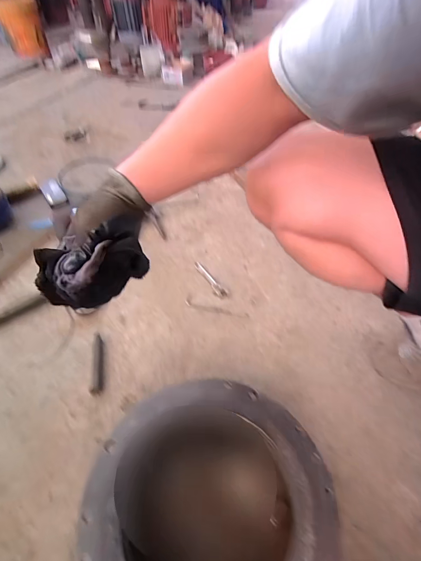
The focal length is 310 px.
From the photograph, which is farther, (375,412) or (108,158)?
(108,158)

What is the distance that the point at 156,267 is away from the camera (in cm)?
88.7

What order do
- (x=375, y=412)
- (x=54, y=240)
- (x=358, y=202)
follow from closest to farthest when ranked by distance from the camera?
(x=358, y=202) → (x=375, y=412) → (x=54, y=240)

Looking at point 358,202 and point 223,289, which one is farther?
point 223,289

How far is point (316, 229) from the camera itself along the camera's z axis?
1.475ft

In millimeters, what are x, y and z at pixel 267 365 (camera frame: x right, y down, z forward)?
(126, 186, 677)

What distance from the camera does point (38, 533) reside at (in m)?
0.49

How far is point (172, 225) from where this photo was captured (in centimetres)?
99.4

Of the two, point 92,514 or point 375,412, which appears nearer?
point 92,514

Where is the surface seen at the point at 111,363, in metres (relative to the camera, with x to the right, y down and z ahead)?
(-0.220, 0.183, 0.681)

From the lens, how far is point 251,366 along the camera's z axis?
67.5cm

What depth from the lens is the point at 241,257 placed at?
0.90 meters

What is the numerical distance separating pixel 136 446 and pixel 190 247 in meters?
0.59

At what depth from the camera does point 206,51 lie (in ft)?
7.05

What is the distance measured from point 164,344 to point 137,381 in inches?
3.96

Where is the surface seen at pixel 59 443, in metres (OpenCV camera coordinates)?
(-0.280, 0.301, 0.572)

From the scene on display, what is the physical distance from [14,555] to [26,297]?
52.7 centimetres

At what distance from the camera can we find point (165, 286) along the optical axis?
82.7 centimetres

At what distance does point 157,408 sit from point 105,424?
0.551ft

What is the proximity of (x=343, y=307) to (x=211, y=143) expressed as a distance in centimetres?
59.0

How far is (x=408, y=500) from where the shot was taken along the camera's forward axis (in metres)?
0.51

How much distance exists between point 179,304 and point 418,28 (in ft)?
2.18

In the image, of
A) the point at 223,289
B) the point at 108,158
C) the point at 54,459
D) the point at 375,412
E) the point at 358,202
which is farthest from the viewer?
the point at 108,158
